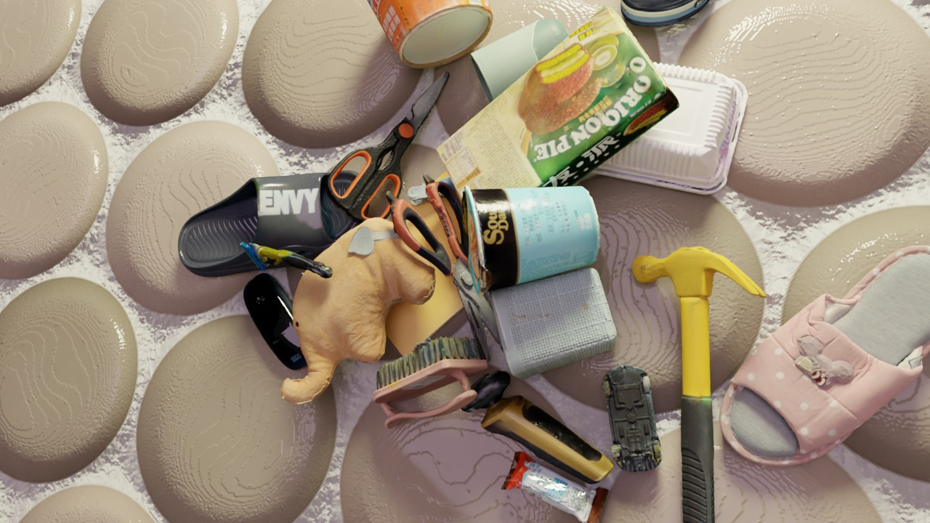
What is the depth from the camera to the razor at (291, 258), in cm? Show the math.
Opposite edges: (245, 252), (332, 269)
Physical span across the line of sight ≈ 10.0 cm
Apparent span = √((332 - 245)² + (269 - 252)²) = 89 px
Focal length ≈ 670 px
Depth = focal length · physical span / apparent span = 670 · 10.0 / 89 = 75.3 cm
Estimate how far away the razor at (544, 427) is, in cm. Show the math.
Opposite edges: (477, 379), (598, 482)
Physical span across the line of sight ≈ 16.4 cm
Apparent span = √((598 - 477)² + (482 - 379)²) = 159 px
Depth = focal length · physical span / apparent span = 670 · 16.4 / 159 = 69.1 cm
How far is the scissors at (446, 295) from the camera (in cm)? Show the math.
Opposite edges: (426, 175), (442, 336)
Physical span across the line of sight ≈ 17.6 cm
Apparent span = √((442 - 426)² + (336 - 175)²) = 162 px
Depth = focal length · physical span / apparent span = 670 · 17.6 / 162 = 72.8 cm
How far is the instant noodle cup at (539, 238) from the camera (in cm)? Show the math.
Opposite edges: (467, 238), (599, 238)
Physical span across the line of sight ≈ 13.0 cm
Apparent span = 599 - 467 = 132 px
Depth = focal length · physical span / apparent span = 670 · 13.0 / 132 = 66.0 cm
